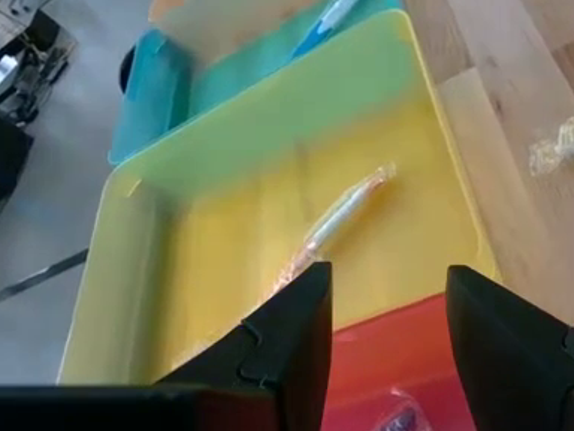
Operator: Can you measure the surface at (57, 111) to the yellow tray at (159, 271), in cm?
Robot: roughly 322.5 cm
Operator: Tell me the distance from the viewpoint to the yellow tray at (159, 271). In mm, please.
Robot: roughly 392 mm
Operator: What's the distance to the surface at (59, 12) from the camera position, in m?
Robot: roughly 4.404 m
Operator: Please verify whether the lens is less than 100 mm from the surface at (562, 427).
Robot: yep
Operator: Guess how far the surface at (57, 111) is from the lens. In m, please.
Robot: roughly 3.247 m
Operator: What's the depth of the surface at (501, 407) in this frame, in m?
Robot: roughly 0.076 m
